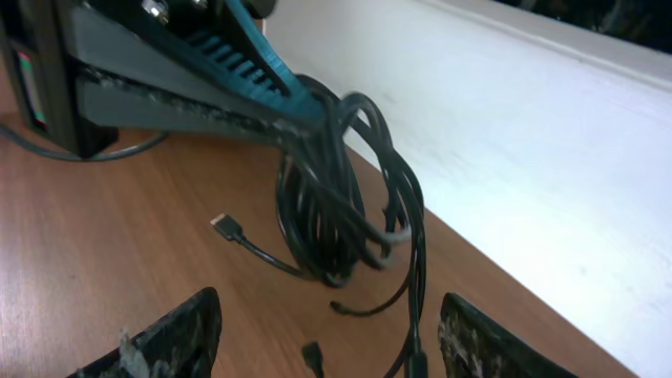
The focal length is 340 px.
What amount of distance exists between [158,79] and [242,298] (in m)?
0.449

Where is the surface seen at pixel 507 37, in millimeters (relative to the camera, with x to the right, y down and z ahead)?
(263, -227, 510)

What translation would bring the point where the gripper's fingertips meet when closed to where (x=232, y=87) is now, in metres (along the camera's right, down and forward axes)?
(-0.033, -0.067, 0.016)

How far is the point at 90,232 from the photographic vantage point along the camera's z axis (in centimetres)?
54.5

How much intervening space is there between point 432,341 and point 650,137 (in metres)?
0.390

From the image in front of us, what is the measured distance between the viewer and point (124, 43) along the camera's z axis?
0.099m

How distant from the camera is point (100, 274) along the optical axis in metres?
0.492

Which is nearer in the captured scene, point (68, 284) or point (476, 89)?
point (68, 284)

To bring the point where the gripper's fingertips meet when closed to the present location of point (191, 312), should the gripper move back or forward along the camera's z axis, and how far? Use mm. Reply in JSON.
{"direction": "back", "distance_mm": 18}

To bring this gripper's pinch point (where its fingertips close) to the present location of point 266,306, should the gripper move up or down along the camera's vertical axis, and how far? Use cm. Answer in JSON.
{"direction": "down", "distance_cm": 13.9}

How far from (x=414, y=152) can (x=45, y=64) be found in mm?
664

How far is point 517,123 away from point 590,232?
195mm

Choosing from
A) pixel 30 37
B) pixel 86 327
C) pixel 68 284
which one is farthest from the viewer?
pixel 68 284

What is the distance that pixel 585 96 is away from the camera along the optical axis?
1.504 feet

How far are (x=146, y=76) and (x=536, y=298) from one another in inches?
26.65

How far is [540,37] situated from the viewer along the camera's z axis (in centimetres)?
48.0

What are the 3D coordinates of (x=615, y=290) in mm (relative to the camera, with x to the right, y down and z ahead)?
(417, 152, 497)

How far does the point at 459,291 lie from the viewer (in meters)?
0.577

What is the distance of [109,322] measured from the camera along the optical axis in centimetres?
44.2

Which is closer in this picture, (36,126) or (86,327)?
(36,126)

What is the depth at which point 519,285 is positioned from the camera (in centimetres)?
61.0

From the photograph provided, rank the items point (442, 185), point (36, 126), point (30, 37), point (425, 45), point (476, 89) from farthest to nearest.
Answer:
1. point (442, 185)
2. point (425, 45)
3. point (476, 89)
4. point (36, 126)
5. point (30, 37)

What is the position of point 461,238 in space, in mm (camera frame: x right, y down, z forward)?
(256, 103, 679)

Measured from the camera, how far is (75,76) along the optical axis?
10.9cm

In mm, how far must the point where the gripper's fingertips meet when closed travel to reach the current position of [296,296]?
449

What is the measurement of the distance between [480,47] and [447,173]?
23.3cm

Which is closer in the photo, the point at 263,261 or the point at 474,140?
the point at 263,261
